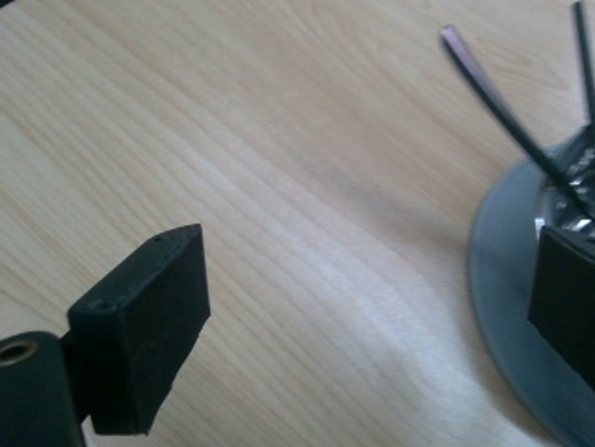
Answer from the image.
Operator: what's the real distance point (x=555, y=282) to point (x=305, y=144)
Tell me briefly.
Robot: Roughly 150 mm.
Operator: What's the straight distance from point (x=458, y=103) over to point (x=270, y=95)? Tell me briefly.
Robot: They're about 106 mm apart.
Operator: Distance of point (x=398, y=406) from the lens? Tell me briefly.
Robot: About 160 mm.
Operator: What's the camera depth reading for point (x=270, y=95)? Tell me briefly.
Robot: I'd estimate 229 mm.
